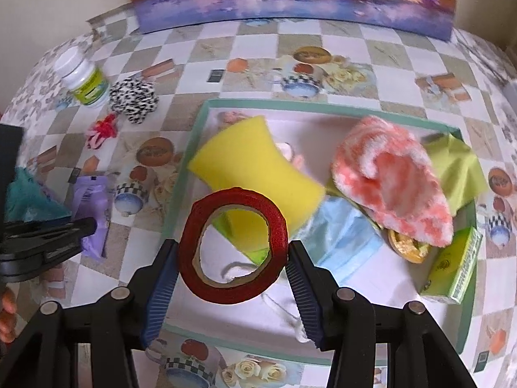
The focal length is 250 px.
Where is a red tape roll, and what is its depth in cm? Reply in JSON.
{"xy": [249, 286], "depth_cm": 10.8}
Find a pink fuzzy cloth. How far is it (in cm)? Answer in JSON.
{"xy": [381, 168], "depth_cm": 15.7}
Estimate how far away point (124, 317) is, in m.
0.067
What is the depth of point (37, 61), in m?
0.586
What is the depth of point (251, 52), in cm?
33.0
